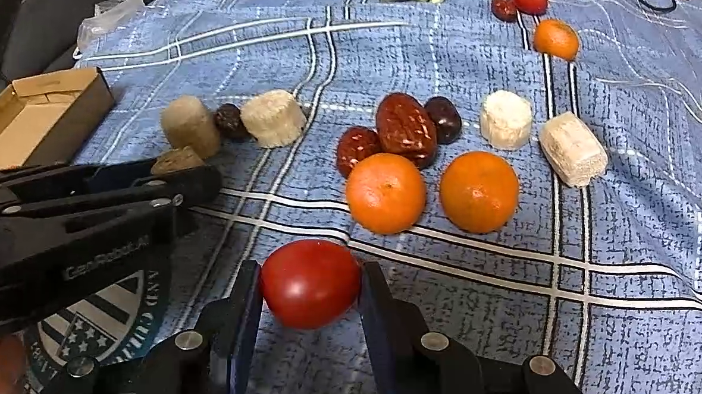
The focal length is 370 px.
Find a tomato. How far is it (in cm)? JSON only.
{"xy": [312, 291], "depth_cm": 10.1}
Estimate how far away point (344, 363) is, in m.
0.122
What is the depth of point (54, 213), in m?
0.103
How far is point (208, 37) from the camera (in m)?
0.293
